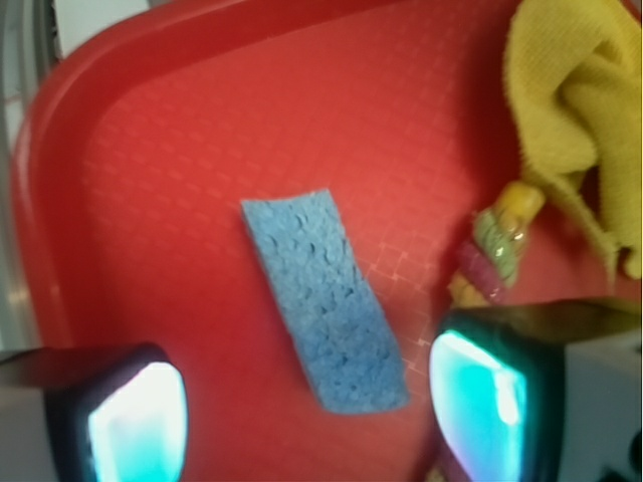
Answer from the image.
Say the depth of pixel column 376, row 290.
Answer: About 10.7 centimeters
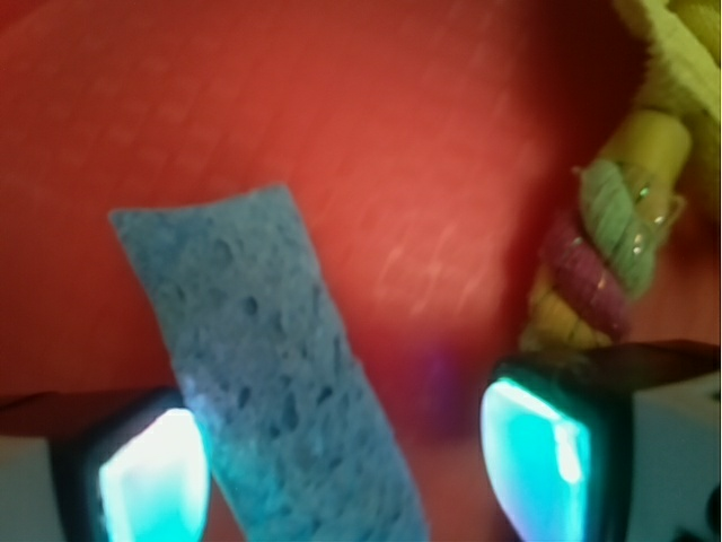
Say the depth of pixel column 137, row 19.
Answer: About 7.5 centimeters
